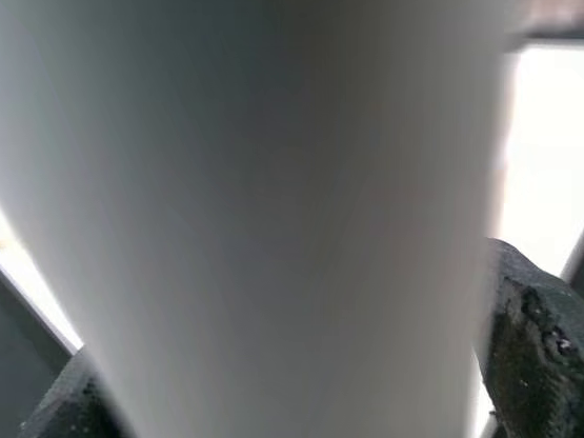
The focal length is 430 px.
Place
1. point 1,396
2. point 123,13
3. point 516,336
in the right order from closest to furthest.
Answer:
point 123,13 → point 516,336 → point 1,396

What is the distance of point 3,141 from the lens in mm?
44

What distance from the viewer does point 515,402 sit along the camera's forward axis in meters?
0.068

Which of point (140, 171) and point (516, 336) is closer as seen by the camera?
point (140, 171)

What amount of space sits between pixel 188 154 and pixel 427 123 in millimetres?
24

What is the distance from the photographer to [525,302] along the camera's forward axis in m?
0.062

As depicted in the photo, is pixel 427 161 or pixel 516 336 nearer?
pixel 427 161

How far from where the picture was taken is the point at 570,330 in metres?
0.056

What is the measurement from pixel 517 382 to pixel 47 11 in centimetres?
7.7

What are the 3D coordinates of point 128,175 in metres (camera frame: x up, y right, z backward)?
(0.004, -0.016, -0.042)

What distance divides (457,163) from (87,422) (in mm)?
56

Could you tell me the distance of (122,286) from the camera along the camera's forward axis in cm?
4.8

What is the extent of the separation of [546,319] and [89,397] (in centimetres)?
6.2

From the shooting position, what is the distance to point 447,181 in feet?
0.153

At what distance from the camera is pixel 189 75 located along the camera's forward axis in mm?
38

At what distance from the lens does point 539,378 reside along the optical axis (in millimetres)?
60

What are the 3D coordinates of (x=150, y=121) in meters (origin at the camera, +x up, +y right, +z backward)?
(0.009, -0.013, -0.039)

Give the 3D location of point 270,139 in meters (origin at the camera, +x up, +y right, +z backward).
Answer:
(0.007, -0.002, -0.039)

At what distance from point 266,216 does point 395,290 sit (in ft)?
0.058

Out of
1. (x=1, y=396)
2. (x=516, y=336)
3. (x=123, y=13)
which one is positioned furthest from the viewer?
(x=1, y=396)

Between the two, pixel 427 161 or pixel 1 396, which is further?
pixel 1 396

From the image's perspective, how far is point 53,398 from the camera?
0.058 meters

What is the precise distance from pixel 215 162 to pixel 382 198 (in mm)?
17
